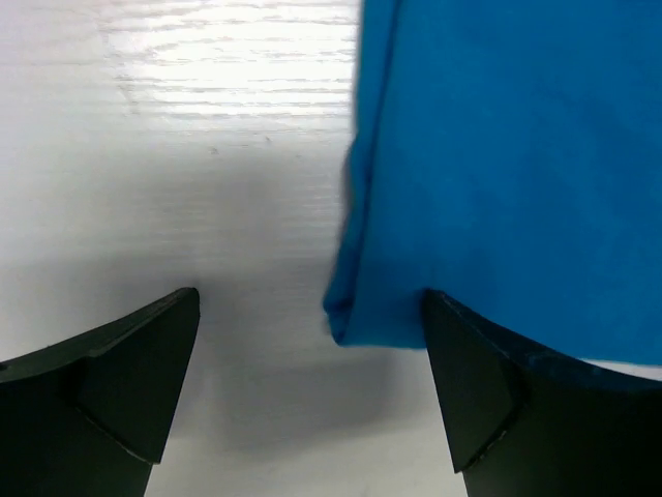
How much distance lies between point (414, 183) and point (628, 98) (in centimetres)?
9.1

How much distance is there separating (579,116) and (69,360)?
0.180m

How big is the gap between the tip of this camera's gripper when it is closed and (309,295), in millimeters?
10

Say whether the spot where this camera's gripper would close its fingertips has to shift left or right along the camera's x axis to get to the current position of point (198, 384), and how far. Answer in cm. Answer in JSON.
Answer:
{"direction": "left", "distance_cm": 4.4}

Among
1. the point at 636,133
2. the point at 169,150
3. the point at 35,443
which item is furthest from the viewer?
the point at 636,133

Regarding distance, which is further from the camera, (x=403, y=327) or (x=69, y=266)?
(x=403, y=327)

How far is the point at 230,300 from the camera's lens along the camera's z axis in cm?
15.3

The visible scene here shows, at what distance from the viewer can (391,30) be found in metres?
0.135

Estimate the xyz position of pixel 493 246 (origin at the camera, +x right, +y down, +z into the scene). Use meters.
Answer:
(0.067, -0.002, 0.158)

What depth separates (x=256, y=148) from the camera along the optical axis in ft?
0.461

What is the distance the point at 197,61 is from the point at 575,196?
149 mm

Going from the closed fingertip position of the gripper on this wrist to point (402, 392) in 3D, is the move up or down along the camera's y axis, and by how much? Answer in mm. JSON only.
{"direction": "down", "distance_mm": 46}

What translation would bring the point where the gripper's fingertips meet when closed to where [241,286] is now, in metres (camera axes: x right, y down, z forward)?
(-0.025, -0.004, 0.003)

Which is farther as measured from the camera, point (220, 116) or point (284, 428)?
point (284, 428)

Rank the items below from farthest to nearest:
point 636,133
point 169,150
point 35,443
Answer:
point 636,133 > point 169,150 > point 35,443

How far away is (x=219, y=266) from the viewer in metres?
0.149

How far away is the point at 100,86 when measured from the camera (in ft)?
0.416

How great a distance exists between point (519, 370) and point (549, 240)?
10.6 cm

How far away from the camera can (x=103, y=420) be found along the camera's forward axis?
0.088 metres

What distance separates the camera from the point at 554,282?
0.551 ft

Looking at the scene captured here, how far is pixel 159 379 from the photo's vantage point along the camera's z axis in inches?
4.57

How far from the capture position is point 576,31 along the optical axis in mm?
145

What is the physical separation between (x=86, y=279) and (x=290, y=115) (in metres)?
0.091

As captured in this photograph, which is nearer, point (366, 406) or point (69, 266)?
point (69, 266)

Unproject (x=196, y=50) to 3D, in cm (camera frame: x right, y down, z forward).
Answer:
(-4.1, -6.5, 12.9)

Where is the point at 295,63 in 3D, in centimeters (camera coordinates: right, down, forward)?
(-0.9, -6.3, 13.6)
